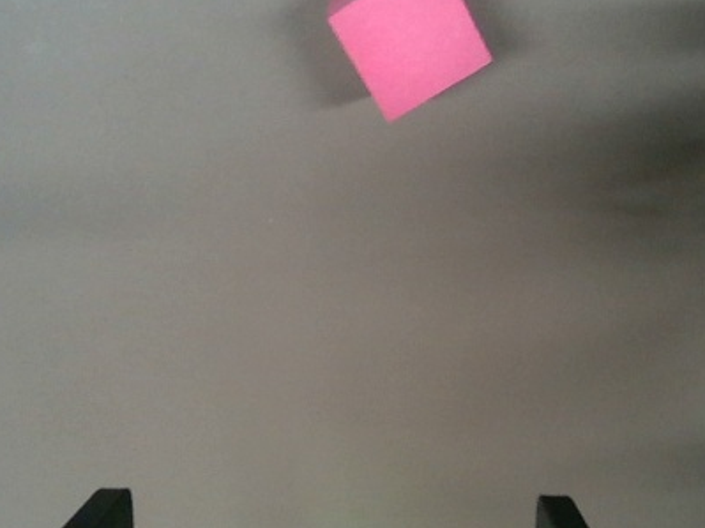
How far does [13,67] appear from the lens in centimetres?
39.4

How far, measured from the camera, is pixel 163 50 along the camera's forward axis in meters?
0.390

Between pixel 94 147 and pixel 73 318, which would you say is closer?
pixel 94 147

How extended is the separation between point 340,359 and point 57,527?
11.57 inches

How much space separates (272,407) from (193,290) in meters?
0.112

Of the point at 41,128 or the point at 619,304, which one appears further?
the point at 619,304

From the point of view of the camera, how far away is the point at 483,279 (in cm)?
46.1

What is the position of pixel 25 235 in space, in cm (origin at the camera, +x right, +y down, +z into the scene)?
(-20.9, -1.8, 44.5)

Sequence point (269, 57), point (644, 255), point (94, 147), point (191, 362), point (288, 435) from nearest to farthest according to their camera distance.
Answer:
point (269, 57), point (94, 147), point (644, 255), point (191, 362), point (288, 435)

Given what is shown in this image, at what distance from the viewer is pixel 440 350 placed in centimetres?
49.0

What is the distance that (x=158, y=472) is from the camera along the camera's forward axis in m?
0.544

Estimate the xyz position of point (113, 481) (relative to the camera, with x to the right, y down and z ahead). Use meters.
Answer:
(-0.190, 0.174, 0.549)

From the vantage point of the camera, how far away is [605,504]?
22.31 inches

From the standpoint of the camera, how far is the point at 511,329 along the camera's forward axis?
0.480 metres

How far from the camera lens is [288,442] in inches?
20.86

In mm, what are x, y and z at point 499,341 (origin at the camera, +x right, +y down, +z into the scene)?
(105, 56, 485)

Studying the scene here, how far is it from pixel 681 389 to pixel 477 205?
0.227 meters

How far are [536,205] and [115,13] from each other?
0.894 ft

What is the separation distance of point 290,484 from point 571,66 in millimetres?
377

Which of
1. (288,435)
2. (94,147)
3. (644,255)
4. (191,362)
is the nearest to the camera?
(94,147)

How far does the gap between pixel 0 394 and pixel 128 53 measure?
277mm

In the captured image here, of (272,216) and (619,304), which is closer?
(272,216)

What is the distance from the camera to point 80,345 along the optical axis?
0.486 metres
